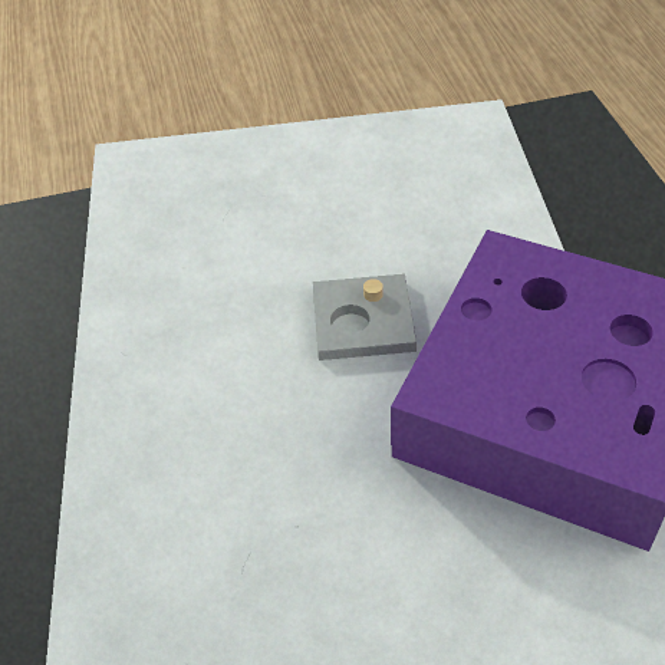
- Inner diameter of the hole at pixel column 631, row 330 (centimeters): 2.9cm
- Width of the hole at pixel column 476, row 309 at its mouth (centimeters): 2.2cm
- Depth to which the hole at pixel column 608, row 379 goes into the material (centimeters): 0.4cm
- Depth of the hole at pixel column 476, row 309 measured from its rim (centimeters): 0.5cm
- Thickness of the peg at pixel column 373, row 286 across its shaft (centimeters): 1.6cm
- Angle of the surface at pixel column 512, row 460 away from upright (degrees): 0 degrees
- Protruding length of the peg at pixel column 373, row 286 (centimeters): 1.0cm
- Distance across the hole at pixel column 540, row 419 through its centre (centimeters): 1.9cm
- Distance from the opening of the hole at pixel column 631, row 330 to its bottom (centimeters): 1.2cm
